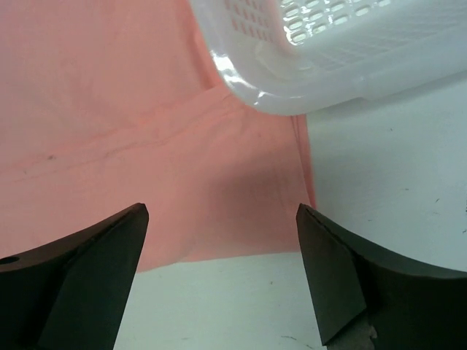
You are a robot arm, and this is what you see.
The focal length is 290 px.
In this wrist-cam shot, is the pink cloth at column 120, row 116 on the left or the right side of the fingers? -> Left, I think.
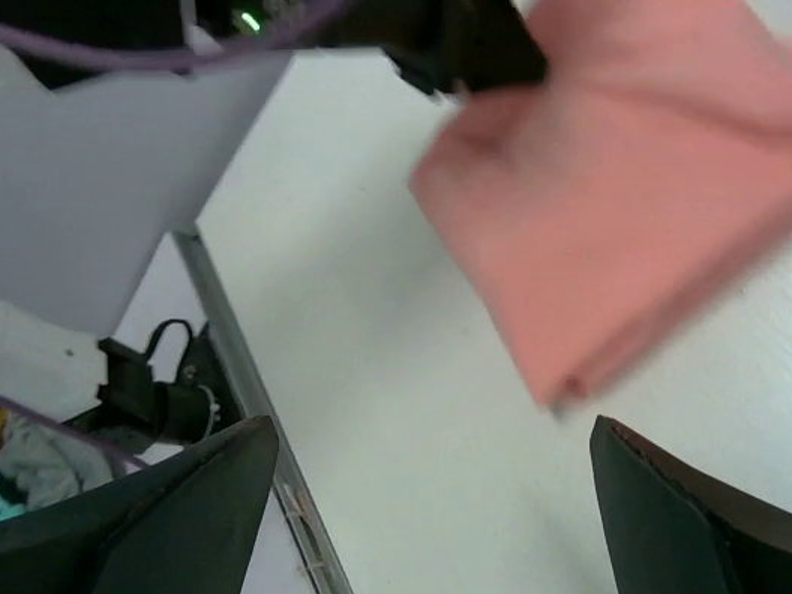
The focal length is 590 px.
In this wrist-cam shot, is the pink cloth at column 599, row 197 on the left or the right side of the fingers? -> Right, I think.
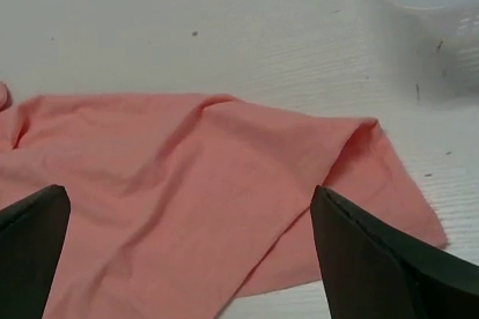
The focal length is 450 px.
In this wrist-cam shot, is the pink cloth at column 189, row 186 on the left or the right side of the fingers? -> Left, I think.
